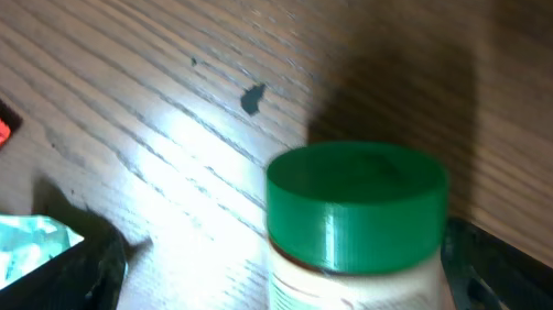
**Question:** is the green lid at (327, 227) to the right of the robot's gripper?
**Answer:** yes

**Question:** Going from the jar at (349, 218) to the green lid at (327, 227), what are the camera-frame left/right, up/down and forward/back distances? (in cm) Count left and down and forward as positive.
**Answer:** [0.6, 0.3, 0.2]

